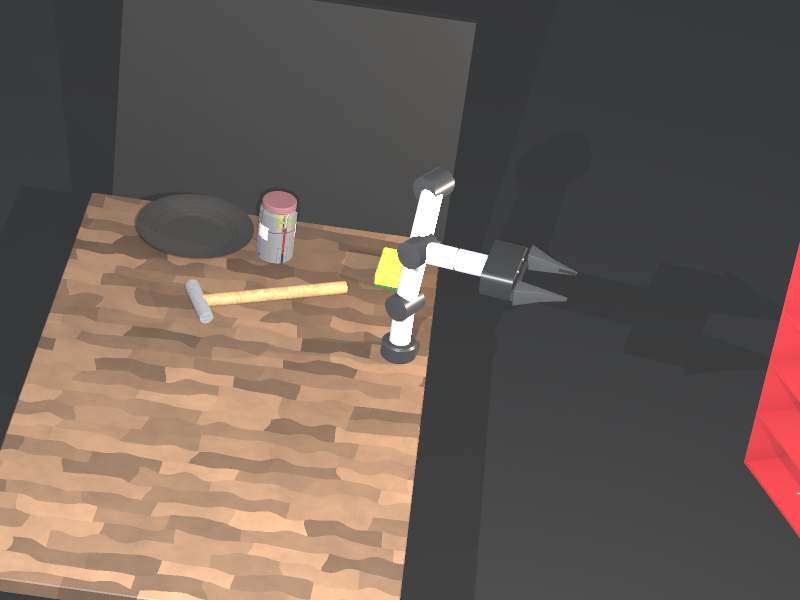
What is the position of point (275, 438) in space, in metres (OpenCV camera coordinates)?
(-0.223, 0.248, 4.195)

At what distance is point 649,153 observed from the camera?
7054mm

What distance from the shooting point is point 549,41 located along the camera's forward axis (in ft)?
24.850

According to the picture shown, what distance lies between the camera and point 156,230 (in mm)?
4693

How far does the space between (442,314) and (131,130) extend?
1.373 meters

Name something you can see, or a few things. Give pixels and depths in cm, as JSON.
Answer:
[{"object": "jar", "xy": [277, 227], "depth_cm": 460.0}]

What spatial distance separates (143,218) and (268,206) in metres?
0.282

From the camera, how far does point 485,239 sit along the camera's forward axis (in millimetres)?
6551

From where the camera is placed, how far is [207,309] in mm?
4455

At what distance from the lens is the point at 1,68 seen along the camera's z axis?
7.020 meters

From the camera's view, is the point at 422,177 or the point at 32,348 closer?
the point at 422,177

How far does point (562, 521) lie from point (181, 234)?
1365 mm

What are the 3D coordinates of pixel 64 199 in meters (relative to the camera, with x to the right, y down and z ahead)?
(-0.925, -0.277, 6.468)

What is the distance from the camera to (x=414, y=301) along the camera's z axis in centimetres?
436.4

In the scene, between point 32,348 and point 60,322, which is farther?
point 32,348

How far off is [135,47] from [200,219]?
475 millimetres

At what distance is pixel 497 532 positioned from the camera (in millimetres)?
5505
